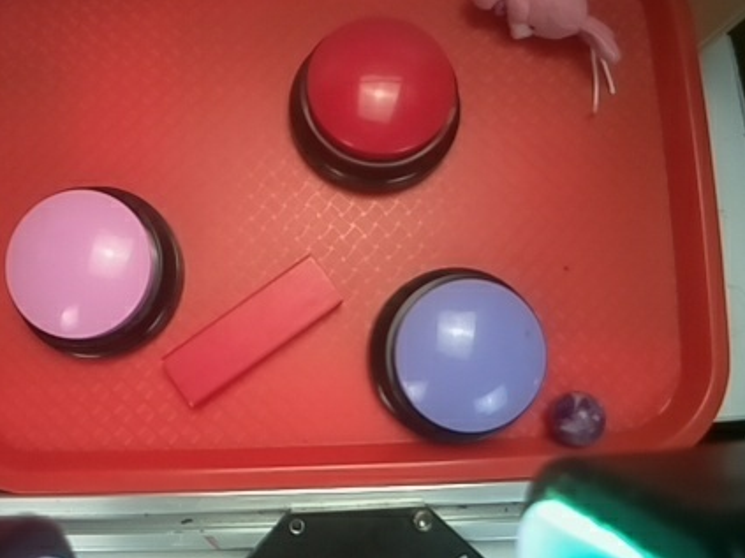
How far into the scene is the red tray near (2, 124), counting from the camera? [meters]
Its depth is about 0.311 meters.
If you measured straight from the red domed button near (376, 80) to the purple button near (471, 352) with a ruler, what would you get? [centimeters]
Roughly 13.6 centimeters in a straight line.
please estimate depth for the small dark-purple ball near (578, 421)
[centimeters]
Maybe 27.8 centimeters.
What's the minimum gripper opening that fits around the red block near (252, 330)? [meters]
Somewhere near 0.029 meters.
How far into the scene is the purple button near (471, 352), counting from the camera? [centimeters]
Looks like 26.5 centimeters.
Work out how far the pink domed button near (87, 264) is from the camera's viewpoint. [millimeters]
Approximately 269 millimeters.
